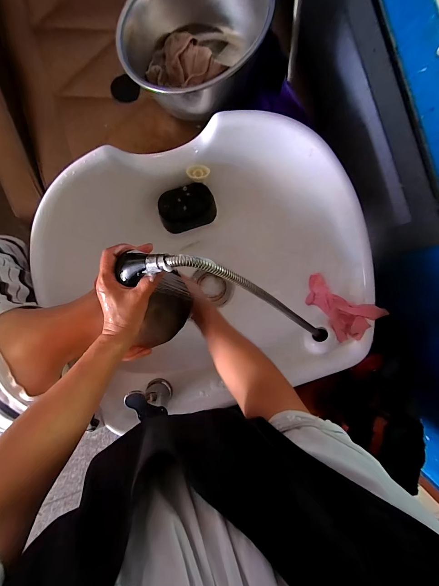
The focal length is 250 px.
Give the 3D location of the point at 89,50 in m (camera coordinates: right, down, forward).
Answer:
(-0.289, -0.539, 0.565)

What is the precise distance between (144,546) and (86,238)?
19.51 inches

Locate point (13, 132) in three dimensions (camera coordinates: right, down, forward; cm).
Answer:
(-42.2, -32.9, 52.2)

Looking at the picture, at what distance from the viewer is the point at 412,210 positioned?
44.1 cm

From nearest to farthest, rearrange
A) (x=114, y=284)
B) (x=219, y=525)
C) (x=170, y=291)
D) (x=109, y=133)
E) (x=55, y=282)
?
(x=219, y=525)
(x=114, y=284)
(x=170, y=291)
(x=55, y=282)
(x=109, y=133)

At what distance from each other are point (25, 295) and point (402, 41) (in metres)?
0.701

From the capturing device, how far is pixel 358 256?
0.478 m

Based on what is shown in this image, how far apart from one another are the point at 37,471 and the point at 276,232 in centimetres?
54.4

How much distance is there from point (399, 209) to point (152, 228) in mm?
513

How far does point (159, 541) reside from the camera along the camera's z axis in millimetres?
185

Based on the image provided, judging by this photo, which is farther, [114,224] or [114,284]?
[114,224]

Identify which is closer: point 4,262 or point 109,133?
point 4,262

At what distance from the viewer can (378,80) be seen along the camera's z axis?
0.418 metres

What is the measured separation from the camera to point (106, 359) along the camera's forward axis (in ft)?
1.038

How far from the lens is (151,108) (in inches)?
21.14

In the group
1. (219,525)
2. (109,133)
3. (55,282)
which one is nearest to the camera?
(219,525)

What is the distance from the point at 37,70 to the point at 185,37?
0.331 meters

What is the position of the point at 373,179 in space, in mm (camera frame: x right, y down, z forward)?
(305, -225, 503)

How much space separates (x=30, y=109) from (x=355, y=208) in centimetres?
69.3

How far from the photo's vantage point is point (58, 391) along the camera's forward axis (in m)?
0.288

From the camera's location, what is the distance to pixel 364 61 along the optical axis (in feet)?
1.379

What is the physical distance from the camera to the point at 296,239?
1.804 ft
